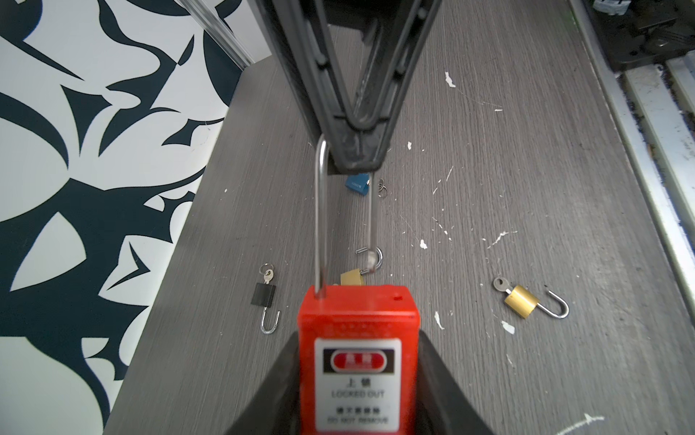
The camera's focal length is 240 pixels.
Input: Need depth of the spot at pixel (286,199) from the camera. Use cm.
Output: 41.9
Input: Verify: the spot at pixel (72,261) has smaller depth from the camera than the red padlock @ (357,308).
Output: no
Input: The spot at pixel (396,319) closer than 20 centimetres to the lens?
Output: yes
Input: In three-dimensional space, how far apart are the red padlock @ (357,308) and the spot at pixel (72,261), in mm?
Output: 595
